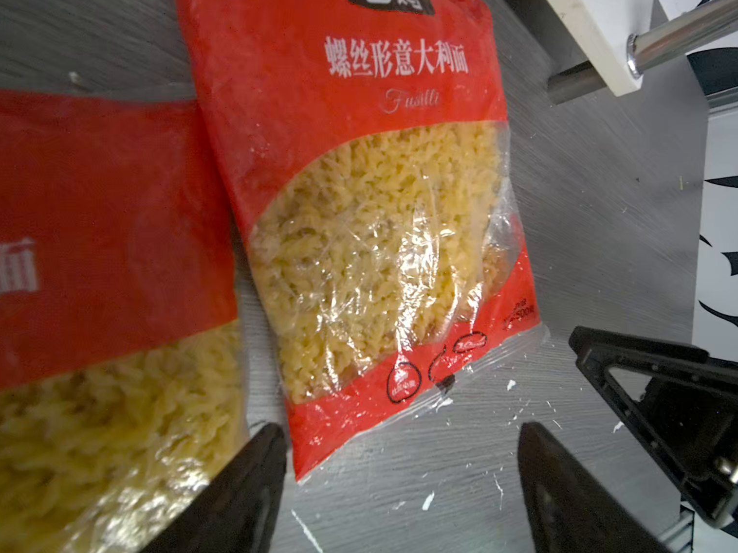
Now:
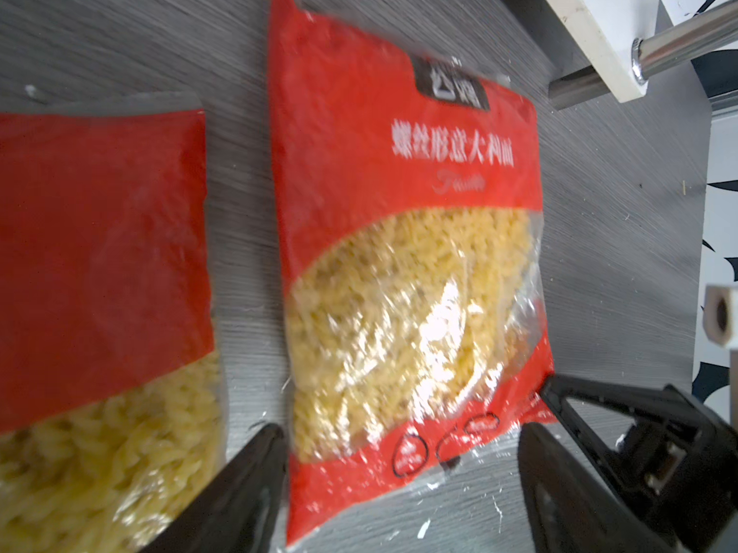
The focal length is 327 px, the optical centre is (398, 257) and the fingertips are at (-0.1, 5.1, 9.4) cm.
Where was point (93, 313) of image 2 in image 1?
[134, 275]
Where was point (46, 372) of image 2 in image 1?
[97, 324]
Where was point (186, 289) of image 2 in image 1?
[211, 260]
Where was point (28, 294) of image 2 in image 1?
[81, 254]
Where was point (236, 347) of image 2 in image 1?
[255, 319]
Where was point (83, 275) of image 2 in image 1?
[123, 240]
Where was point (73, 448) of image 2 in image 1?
[120, 393]
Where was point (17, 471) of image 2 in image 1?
[74, 409]
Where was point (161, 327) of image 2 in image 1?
[191, 293]
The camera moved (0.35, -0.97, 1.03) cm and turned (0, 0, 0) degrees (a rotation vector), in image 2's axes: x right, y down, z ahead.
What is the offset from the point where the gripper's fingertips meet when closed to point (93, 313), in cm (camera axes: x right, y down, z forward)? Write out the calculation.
In image 1: (134, 275)
Lens distortion: small
Without the rotation = (134, 275) rotated by (0, 0, 0) degrees = (134, 275)
Parallax in x = 134 - 93 = 41 px
Pixels from centre = 134 - 398 = -264 px
Depth = (focal length * move right - pixels from centre * move ahead) / parallax = (327 * 0.35 - (-264) * 1.03) / 41 = (114.45 - (-271.92)) / 41 = 386.37 / 41 = 9.4 cm
Right of the camera = (x - centre x) * depth / focal length = (93 - 398) * 9.4 / 327 = -8.8 cm
Down from the camera = (y - centre y) * depth / focal length = (313 - 257) * 9.4 / 327 = 1.6 cm
Offset = (right, down, depth) - fingertips = (-8.8, 1.6, 9.4) - (-0.1, 5.1, 9.4) = (-8.7, -3.5, 0.0) cm
Between the fingers? no
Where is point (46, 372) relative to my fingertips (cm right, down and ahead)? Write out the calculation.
In image 1: (97, 324)
Lens distortion: small
Without the rotation = (97, 324) rotated by (0, 0, 0) degrees = (97, 324)
Parallax in x = 97 - 46 = 51 px
Pixels from centre = 97 - 398 = -301 px
Depth = (focal length * move right - pixels from centre * move ahead) / parallax = (327 * 0.35 - (-301) * 1.03) / 51 = (114.45 - (-310.03)) / 51 = 424.48 / 51 = 8.3 cm
Right of the camera = (x - centre x) * depth / focal length = (46 - 398) * 8.3 / 327 = -8.9 cm
Down from the camera = (y - centre y) * depth / focal length = (372 - 257) * 8.3 / 327 = 2.9 cm
Offset = (right, down, depth) - fingertips = (-8.9, 2.9, 8.3) - (-0.1, 5.1, 9.4) = (-8.8, -2.2, -1.1) cm
Between the fingers? no
